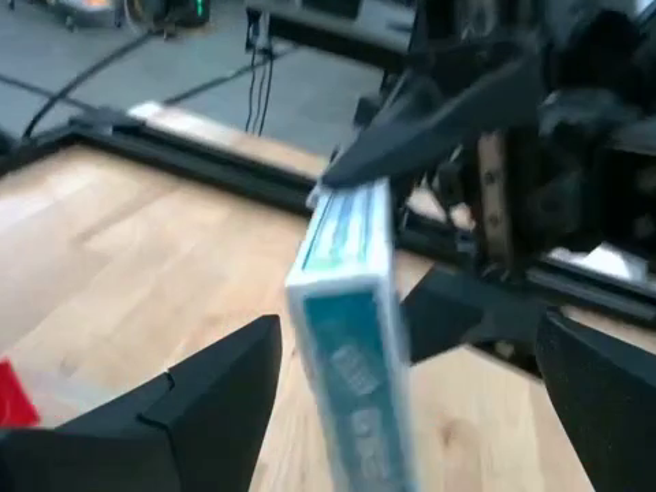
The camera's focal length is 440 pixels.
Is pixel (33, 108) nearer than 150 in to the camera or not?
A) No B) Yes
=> B)
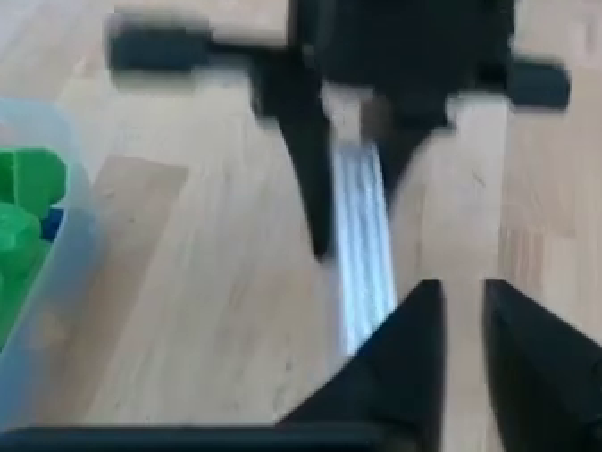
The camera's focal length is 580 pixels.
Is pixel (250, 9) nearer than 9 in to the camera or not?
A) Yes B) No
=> B)
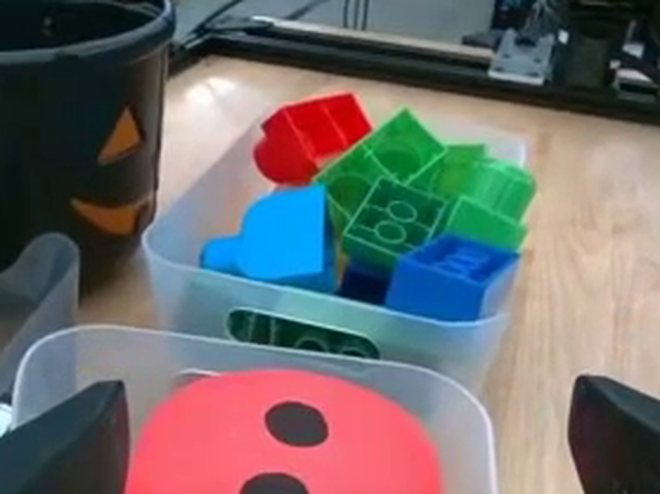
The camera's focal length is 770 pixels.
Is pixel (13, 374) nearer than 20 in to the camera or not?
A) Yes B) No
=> A)
